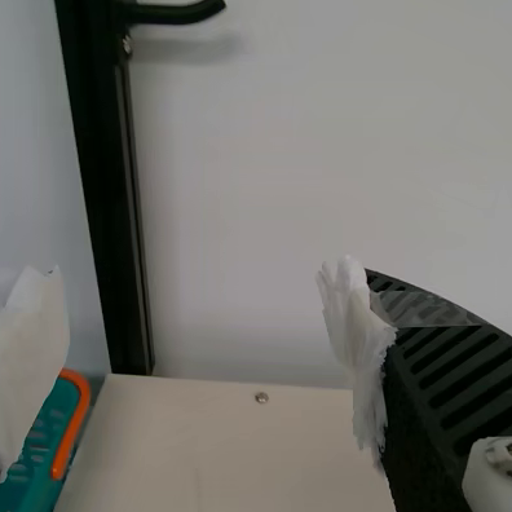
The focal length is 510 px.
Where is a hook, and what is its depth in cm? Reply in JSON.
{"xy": [181, 14], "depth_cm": 37.8}
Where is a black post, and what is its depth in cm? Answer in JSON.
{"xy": [100, 166], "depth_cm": 43.4}
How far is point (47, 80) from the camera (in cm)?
44.6
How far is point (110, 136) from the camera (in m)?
0.422
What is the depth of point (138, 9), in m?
0.379
